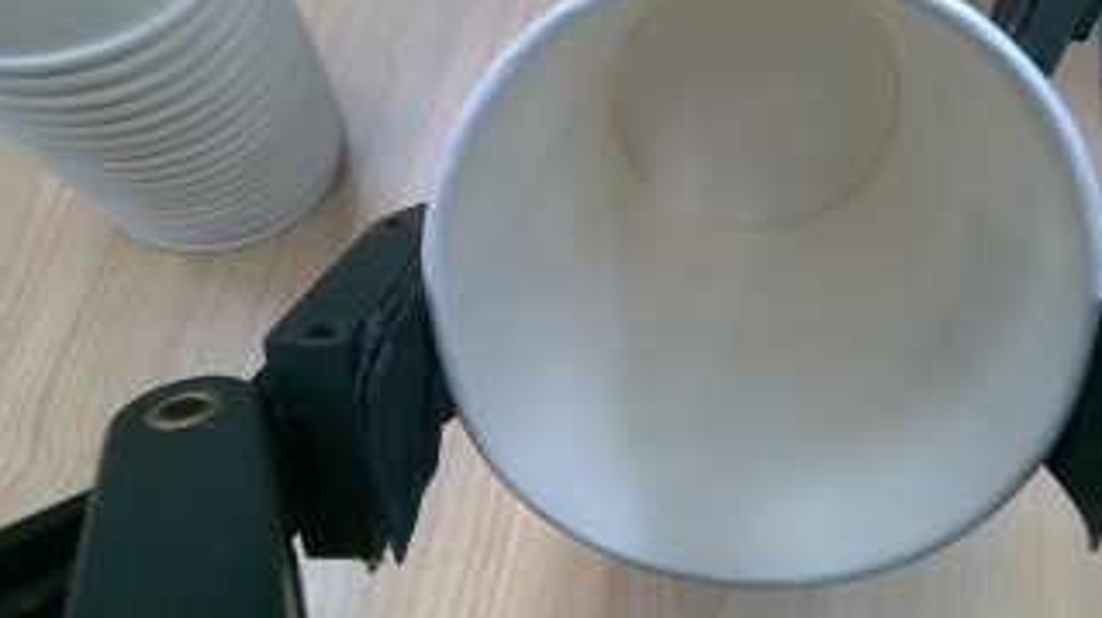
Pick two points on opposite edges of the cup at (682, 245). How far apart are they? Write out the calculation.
True size ~ 7.0 cm
Endpoints: (434, 189), (1088, 337)
Size in pixels = sqrt((1088 - 434)**2 + (337 - 189)**2) = 671 px
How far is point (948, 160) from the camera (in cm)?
10.7
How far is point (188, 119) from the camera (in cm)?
16.0
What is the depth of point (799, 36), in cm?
13.0
